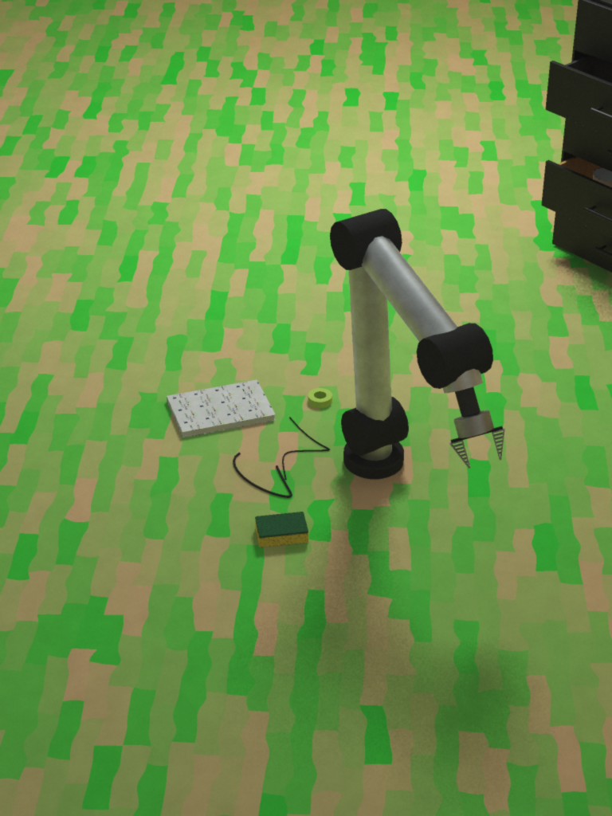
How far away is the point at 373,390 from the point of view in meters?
3.556

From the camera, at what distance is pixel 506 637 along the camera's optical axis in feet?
10.579

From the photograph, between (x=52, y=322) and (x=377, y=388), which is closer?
(x=377, y=388)

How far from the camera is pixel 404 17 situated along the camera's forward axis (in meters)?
6.013

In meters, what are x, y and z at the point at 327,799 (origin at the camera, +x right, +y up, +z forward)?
(0.040, -0.724, 2.874)

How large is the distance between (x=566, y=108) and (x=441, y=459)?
1104mm

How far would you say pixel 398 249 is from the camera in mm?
3414

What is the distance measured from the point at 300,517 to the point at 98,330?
3.264 feet

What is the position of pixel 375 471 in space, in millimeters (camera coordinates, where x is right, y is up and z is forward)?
(163, -148, 3637)

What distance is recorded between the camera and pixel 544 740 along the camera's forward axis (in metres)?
2.993

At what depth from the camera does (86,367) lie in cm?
403.6

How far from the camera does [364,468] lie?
363.8 centimetres

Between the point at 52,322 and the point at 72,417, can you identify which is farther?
the point at 52,322

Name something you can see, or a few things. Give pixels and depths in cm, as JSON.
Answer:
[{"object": "book", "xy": [220, 408], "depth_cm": 385.8}]

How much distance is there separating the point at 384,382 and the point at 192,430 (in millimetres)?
523

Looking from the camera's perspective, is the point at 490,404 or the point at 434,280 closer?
the point at 490,404

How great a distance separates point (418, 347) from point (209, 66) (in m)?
2.687

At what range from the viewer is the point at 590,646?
3.202 metres
